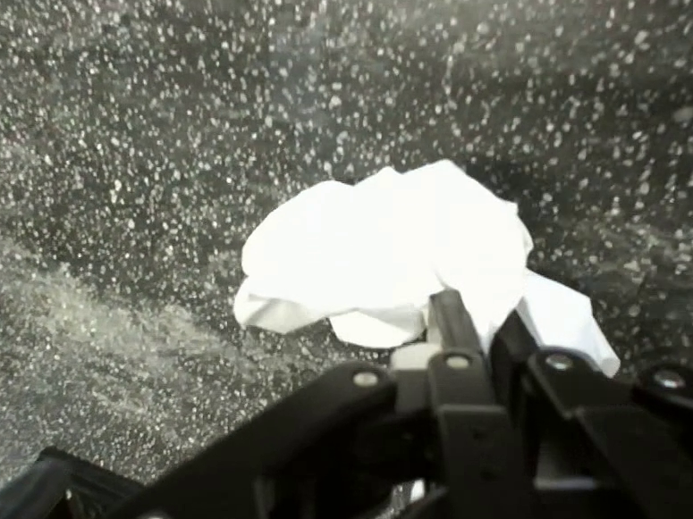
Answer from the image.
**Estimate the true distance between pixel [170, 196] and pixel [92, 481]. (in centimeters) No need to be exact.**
Around 18 cm

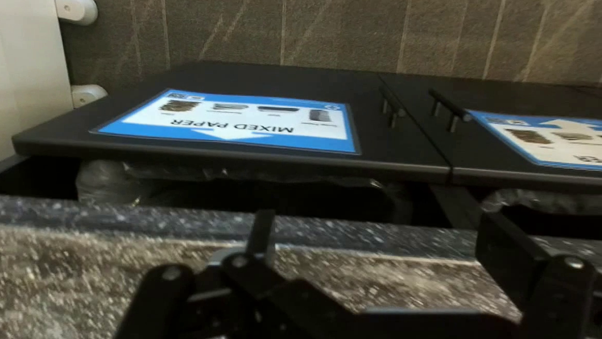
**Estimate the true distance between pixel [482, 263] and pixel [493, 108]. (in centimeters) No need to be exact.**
Around 56 cm

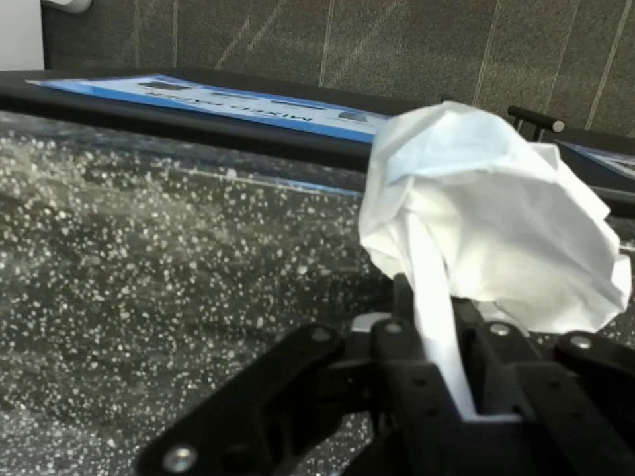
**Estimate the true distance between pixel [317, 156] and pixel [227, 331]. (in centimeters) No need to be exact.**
Around 19 cm

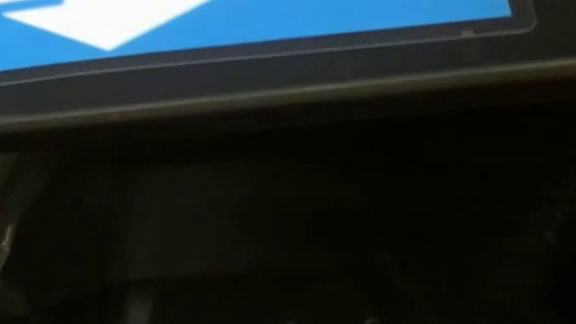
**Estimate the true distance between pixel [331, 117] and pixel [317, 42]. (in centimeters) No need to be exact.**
Around 3 cm

